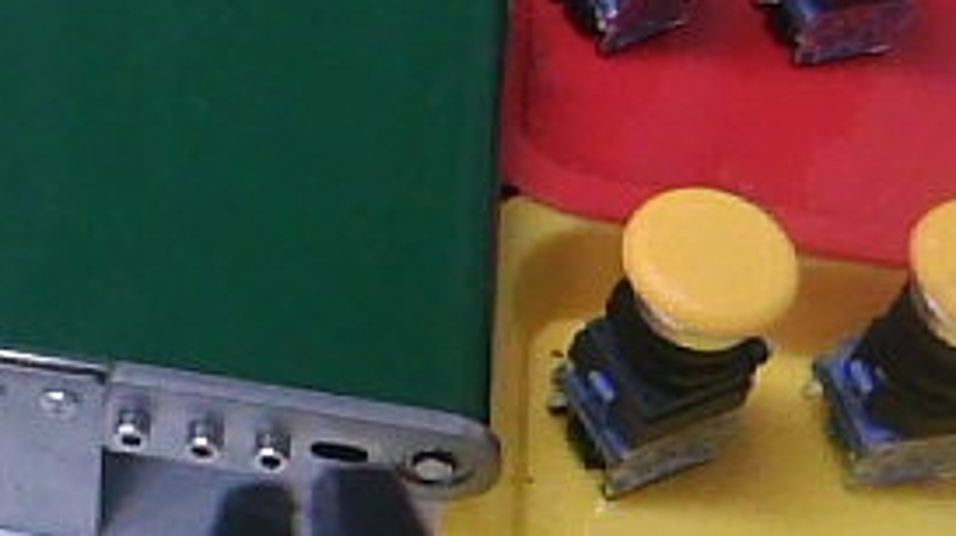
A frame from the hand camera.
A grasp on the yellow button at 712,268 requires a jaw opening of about 4 cm.
